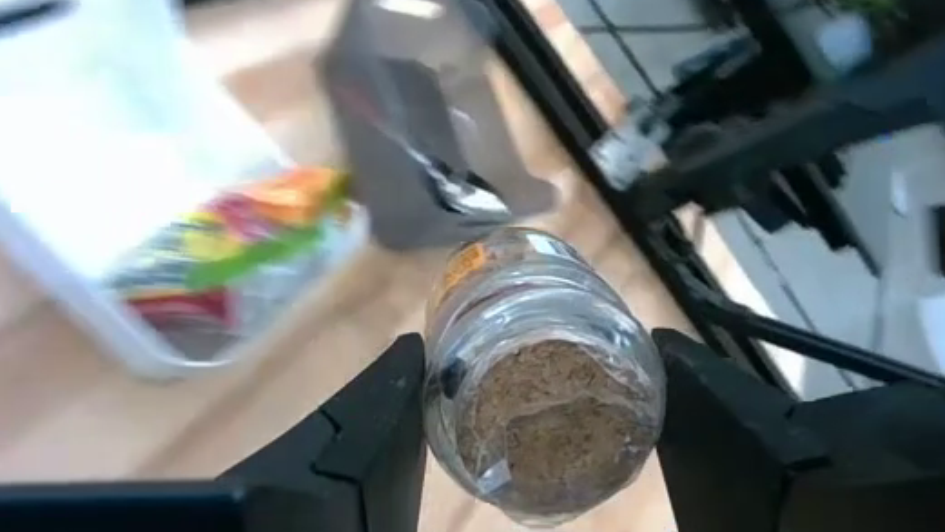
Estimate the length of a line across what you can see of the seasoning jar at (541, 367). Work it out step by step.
True span ≈ 3.8 cm
Endpoints: (433, 451), (623, 304)
Apparent span = √((623 − 433)² + (451 − 304)²) = 240 px
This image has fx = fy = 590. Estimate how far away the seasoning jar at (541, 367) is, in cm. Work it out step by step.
Distance from the camera = focal length × true span ÷ apparent span = 590 × 3.8 ÷ 240 = 9.3 cm
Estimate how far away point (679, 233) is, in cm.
70.2
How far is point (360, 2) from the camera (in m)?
0.417
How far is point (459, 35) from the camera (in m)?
0.525
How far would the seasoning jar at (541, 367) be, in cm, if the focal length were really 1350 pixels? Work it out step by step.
Distance from the camera = focal length × true span ÷ apparent span = 1350 × 3.8 ÷ 240 = 21.4 cm
